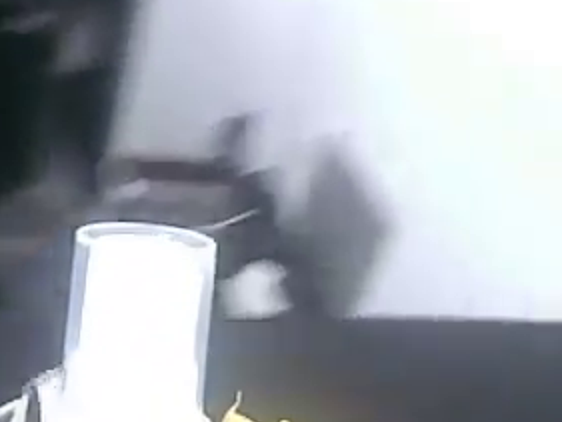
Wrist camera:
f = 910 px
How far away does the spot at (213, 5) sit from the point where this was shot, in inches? 67.7 in.
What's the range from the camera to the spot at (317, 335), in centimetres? 60.4 cm.
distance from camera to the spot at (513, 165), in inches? 44.2 in.
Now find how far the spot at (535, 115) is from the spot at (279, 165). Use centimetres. 69.5 cm.
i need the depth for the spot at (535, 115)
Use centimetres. 109.1 cm.
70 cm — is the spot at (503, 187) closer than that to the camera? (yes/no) No.
